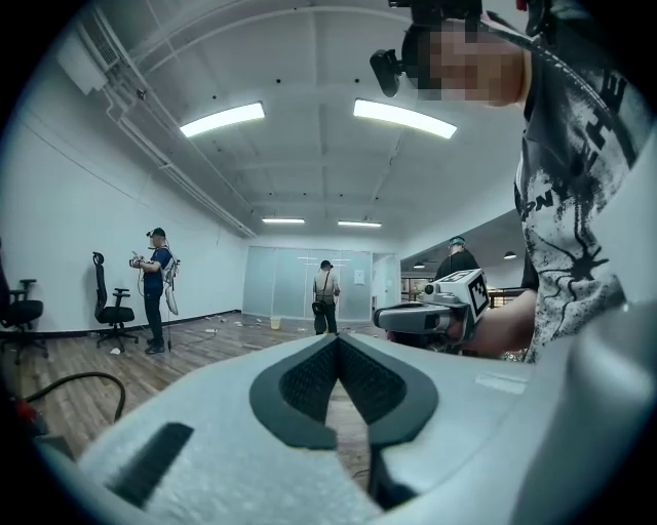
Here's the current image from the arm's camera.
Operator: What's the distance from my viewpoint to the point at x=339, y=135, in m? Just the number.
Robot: 2.528
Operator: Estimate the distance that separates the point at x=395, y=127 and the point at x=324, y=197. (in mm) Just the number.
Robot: 2801
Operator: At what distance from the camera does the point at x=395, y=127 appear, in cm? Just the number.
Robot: 221.7
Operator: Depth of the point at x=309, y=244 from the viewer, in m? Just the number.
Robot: 5.451
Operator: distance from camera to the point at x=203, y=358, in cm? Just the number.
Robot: 150.9
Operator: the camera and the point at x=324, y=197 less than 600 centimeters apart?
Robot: Yes.
